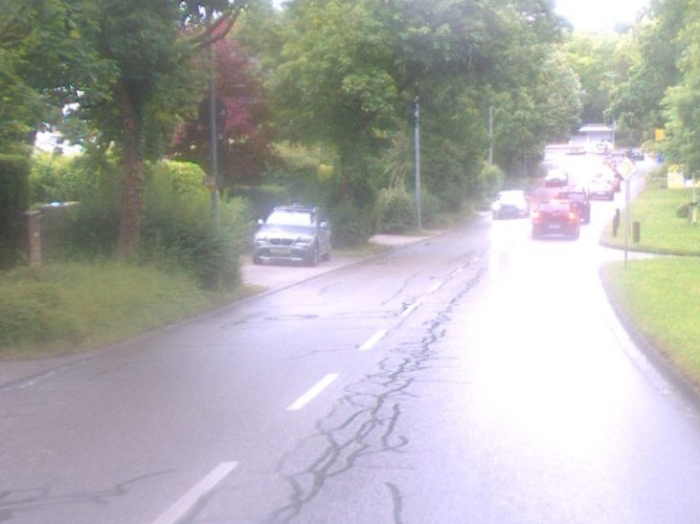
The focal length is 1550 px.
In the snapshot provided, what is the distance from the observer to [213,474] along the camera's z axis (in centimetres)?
979

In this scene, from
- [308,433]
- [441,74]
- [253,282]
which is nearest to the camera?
[308,433]

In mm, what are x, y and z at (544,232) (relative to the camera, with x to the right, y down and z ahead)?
(7495, -1079, 59317)

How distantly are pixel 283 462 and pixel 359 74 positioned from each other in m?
37.9

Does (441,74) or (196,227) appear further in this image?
(441,74)

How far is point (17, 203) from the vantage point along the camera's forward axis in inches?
1237

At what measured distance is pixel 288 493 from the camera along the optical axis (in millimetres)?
9063

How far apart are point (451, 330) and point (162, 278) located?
624 cm

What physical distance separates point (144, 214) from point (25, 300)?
6089 mm

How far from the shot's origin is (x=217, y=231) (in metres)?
29.0

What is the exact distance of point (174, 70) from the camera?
27.5 meters

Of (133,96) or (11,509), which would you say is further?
(133,96)

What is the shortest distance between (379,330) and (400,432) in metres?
10.4

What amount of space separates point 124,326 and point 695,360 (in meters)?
10.6

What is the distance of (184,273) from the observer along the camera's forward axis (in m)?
28.2

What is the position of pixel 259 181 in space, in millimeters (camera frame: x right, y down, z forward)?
(-2938, -2546, 51459)

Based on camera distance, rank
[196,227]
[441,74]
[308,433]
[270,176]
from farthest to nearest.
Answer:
[270,176], [441,74], [196,227], [308,433]

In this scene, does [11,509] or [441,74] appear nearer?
[11,509]

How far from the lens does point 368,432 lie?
38.9 ft

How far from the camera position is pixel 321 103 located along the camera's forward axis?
2061 inches

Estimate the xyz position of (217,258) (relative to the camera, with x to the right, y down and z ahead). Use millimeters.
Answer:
(-2412, -64, 28852)

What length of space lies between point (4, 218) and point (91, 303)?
828 cm

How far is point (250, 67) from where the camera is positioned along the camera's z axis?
53.2 meters
